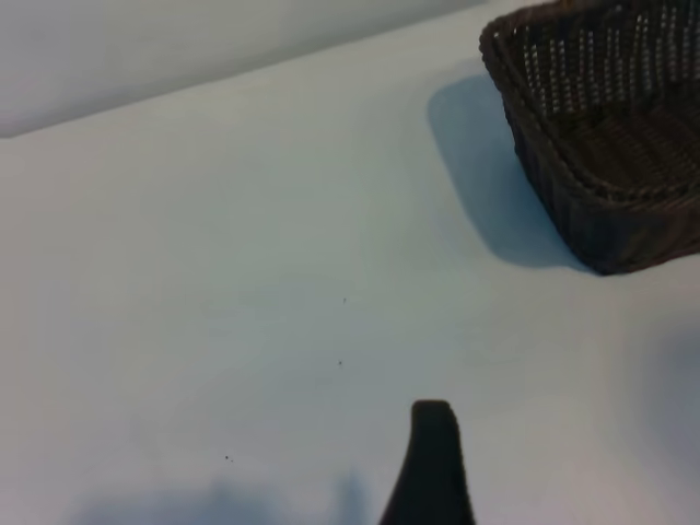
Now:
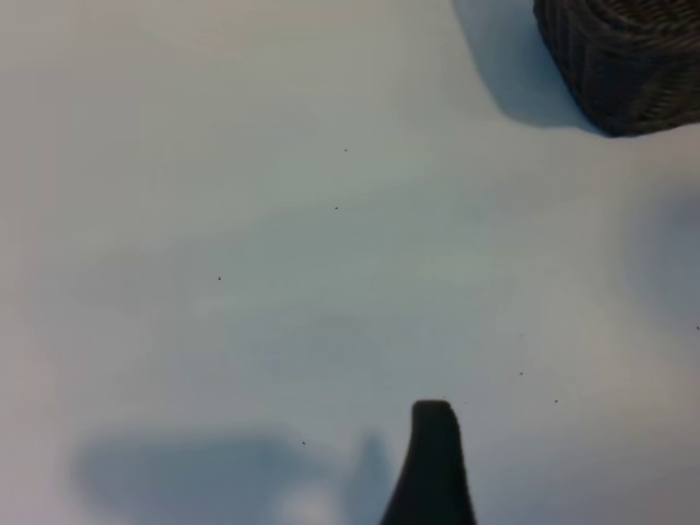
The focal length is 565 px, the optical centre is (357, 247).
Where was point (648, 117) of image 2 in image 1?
[636, 260]
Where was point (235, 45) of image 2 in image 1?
[227, 193]
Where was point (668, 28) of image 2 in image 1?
[649, 193]
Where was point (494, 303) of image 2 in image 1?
[506, 468]
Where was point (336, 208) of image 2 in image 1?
[338, 368]
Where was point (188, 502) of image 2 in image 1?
out of view
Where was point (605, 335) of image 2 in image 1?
[620, 499]
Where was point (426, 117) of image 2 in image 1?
[419, 262]
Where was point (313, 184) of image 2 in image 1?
[313, 342]
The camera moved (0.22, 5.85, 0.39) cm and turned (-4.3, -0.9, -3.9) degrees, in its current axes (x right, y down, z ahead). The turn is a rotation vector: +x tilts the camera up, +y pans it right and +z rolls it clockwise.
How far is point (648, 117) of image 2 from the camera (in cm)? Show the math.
In image 1: (636, 260)
Lens distortion: small
Corrected for the turn = (636, 260) rotated by (4.3, 0.9, 3.9) degrees = (647, 237)
Parallax in y = 237 − 117 = 120 px
Pixels from centre = 237 − 247 = -10 px
Depth = (focal length × move down − pixels from centre × move ahead) ÷ parallax = (565 × 5.85 − (-10) × 0.39) ÷ 120 = (3305.25 − (-3.9)) ÷ 120 = 3309.15 ÷ 120 = 27.6 cm
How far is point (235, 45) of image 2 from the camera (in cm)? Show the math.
In image 1: (227, 193)
Lens distortion: small
Corrected for the turn = (227, 193) rotated by (4.3, 0.9, 3.9) degrees = (240, 142)
Parallax in y = 142 − 45 = 97 px
Pixels from centre = 142 − 247 = -105 px
Depth = (focal length × move down − pixels from centre × move ahead) ÷ parallax = (565 × 5.85 − (-105) × 0.39) ÷ 97 = (3305.25 − (-40.95)) ÷ 97 = 3346.2 ÷ 97 = 34.5 cm
